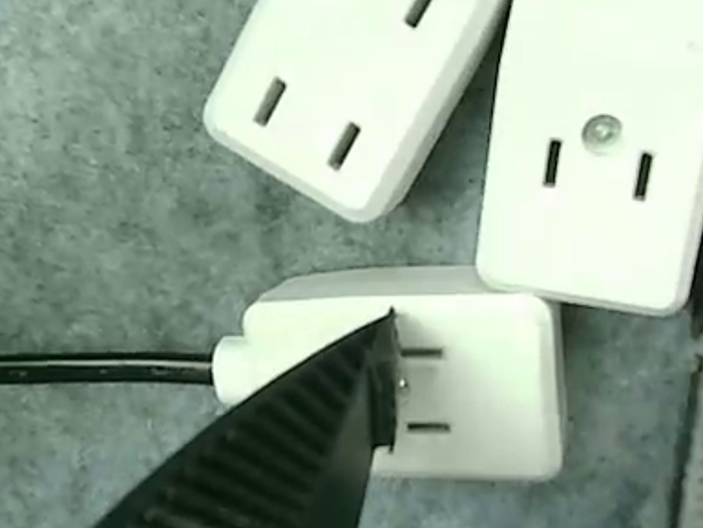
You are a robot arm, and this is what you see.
Question: From where this photo was taken, how far away is the double socket located at (369, 19)? (in mm)
Answer: 103 millimeters

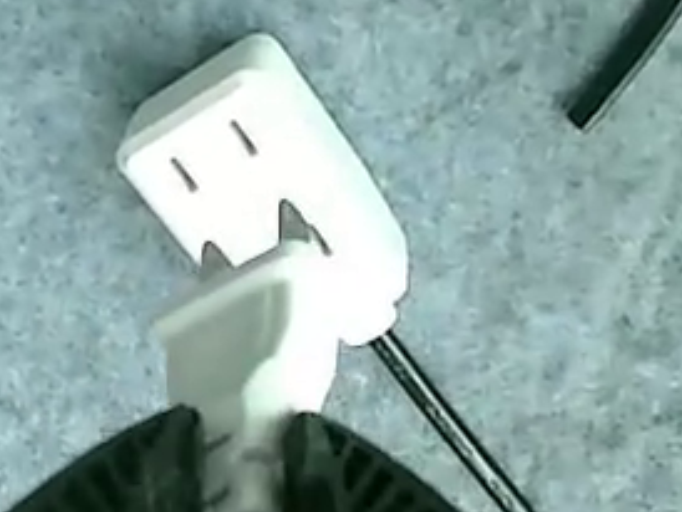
Question: From where this photo was taken, how far away is the white two-prong plug located at (245, 359)? (in mm)
Answer: 119 millimeters

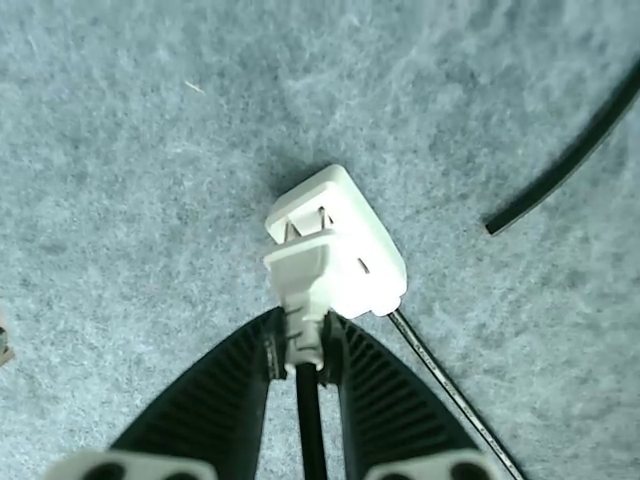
Question: From where this photo was taken, how far away is the point at (190, 402)? (in mm)
Answer: 87 millimeters

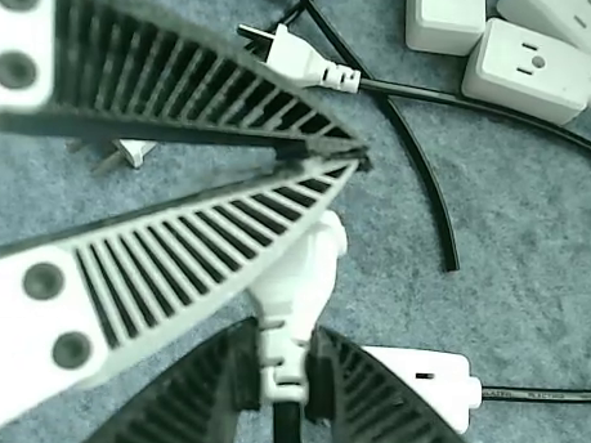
Question: From where this photo was taken, how far away is the white two-prong plug located at (301, 258)? (in mm)
Answer: 119 millimeters

